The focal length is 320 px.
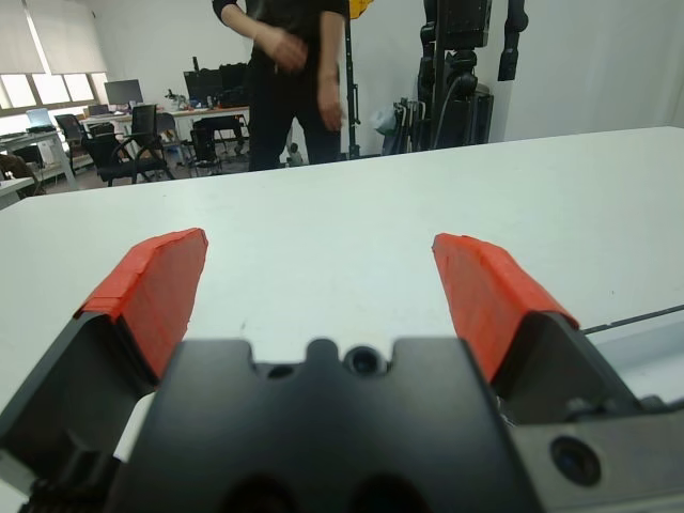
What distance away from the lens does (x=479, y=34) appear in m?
1.461

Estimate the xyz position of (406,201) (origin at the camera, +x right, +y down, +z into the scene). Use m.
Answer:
(0.113, -0.089, 0.426)

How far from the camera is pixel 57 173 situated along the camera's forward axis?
2869mm

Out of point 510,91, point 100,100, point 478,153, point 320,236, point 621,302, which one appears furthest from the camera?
point 100,100

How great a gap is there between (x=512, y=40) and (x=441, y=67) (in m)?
0.316

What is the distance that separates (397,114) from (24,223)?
274.5 cm

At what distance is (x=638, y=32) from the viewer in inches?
65.95

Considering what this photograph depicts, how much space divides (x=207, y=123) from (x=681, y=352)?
399.7cm

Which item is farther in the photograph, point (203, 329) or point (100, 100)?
point (100, 100)

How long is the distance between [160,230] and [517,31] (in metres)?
1.688

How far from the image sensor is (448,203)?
0.410 m

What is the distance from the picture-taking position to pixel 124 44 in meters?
3.701

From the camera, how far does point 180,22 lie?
11.420 ft

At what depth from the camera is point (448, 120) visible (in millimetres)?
1703

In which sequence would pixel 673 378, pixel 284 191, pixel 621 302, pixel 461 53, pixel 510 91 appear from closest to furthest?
pixel 673 378 < pixel 621 302 < pixel 284 191 < pixel 461 53 < pixel 510 91

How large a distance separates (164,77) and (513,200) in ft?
14.867

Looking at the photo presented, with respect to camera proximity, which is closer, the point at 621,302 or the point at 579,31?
the point at 621,302

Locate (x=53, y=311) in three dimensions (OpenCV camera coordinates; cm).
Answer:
(-22.3, 3.6, 26.5)

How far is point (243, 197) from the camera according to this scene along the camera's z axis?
502 mm

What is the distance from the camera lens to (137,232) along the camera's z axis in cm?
40.8

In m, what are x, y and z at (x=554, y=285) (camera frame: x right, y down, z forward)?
(0.175, 0.013, 0.242)

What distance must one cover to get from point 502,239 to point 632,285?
0.103 meters

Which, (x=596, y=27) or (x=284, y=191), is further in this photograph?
(x=596, y=27)
